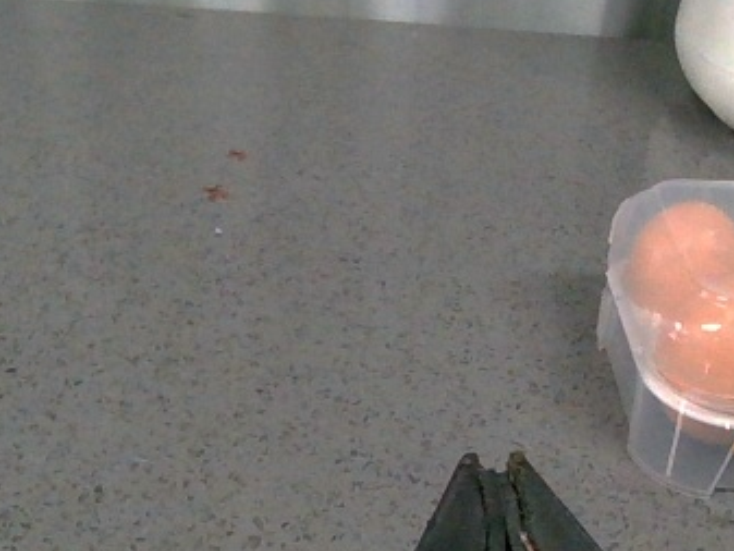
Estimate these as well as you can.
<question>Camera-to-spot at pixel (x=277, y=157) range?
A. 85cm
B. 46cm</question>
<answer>B. 46cm</answer>
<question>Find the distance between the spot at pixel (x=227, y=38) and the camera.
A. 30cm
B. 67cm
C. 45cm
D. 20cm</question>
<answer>B. 67cm</answer>
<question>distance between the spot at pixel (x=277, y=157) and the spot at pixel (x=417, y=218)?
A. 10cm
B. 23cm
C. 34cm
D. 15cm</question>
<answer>A. 10cm</answer>
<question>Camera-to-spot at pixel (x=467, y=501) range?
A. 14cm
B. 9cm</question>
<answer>B. 9cm</answer>
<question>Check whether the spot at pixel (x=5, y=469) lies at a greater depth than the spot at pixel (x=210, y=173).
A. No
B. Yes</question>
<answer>A. No</answer>
